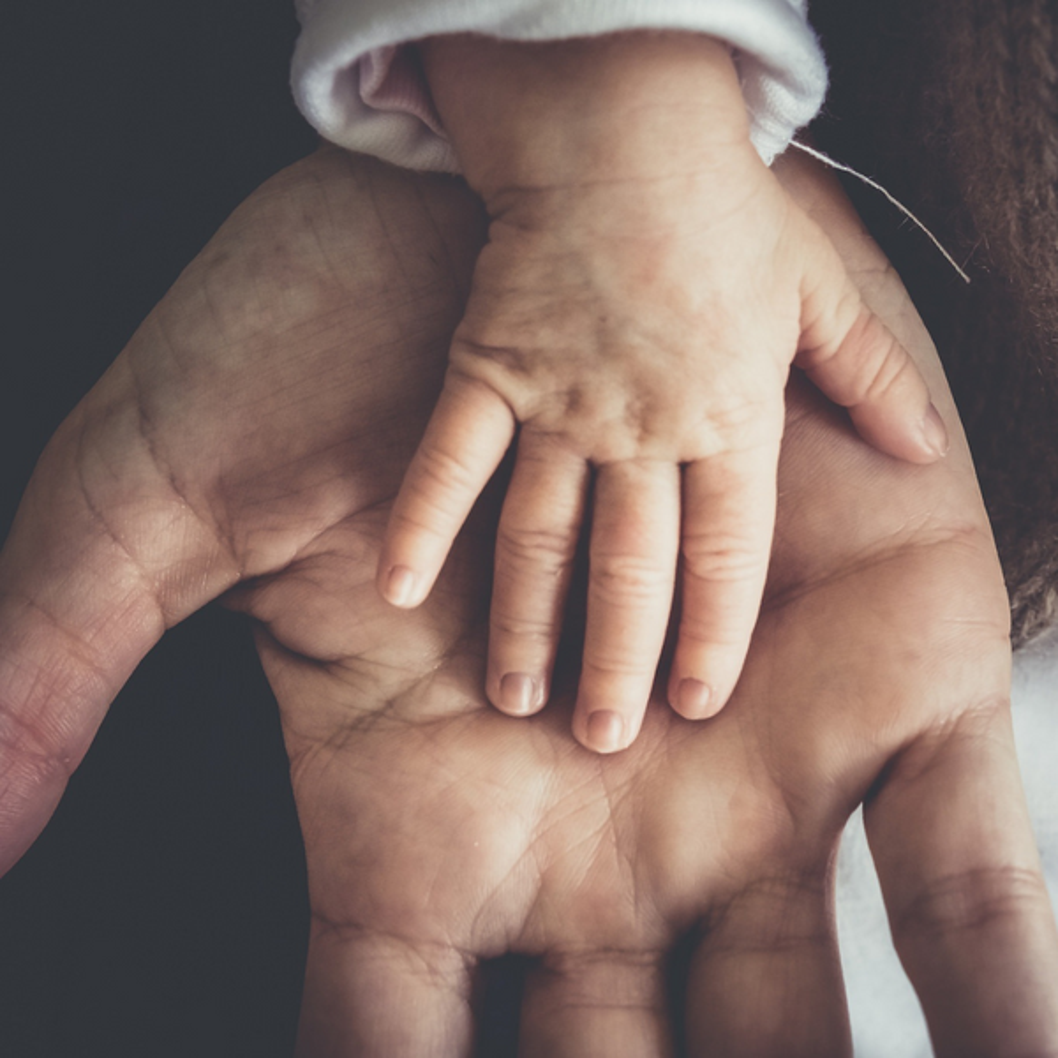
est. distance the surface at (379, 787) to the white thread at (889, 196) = 0.092 metres
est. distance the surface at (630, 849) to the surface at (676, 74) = 0.082 metres
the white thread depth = 0.161 metres
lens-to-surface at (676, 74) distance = 0.135 metres
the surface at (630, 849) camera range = 0.148 metres
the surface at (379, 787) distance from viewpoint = 0.152 metres
